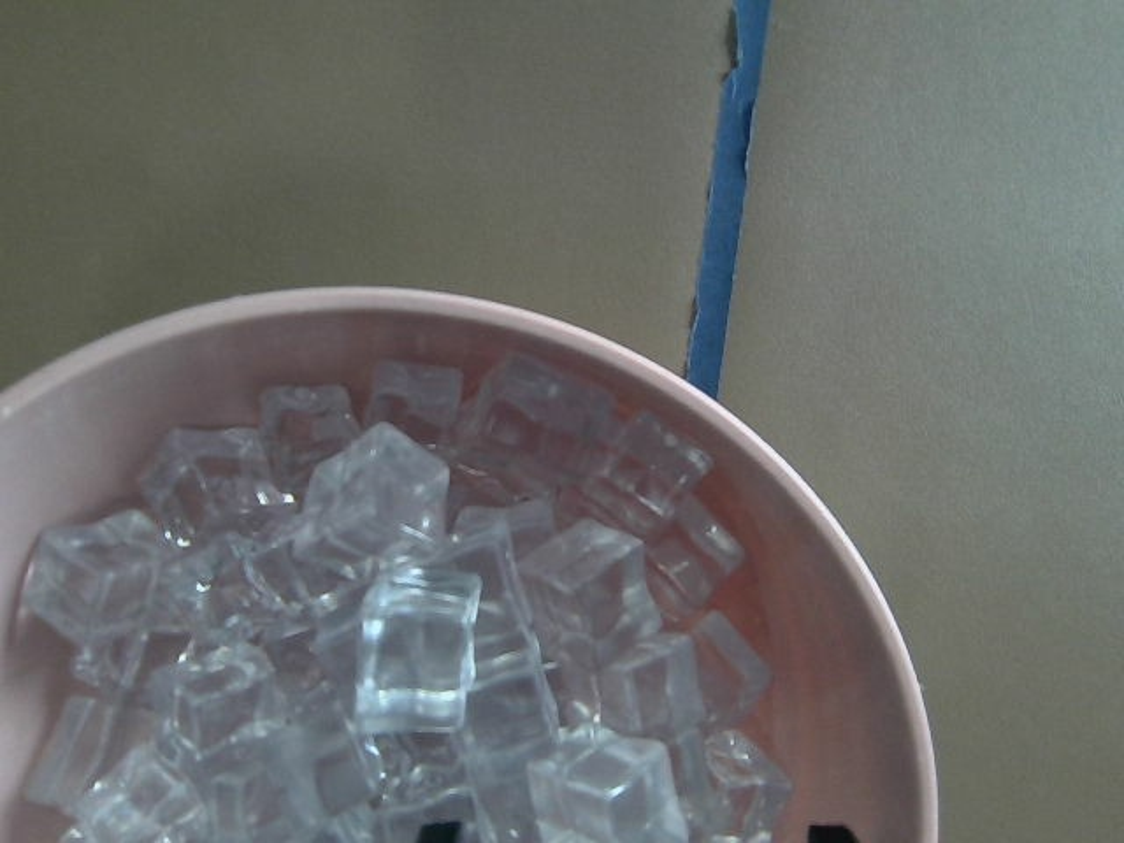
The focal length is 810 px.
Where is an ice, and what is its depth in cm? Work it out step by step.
Position in the image: (418, 610)
Endpoints: (410, 729), (423, 570)
Span in pixels = √((423 - 410)² + (729 - 570)²) = 160 px
True span ≈ 3.0 cm
Depth = focal length · true span / span in pixels = 810 · 3.0 / 160 = 15.2 cm
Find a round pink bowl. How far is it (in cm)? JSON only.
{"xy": [840, 720], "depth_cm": 16.7}
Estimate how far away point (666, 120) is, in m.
0.223
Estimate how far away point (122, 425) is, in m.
0.160
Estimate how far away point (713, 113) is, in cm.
22.4
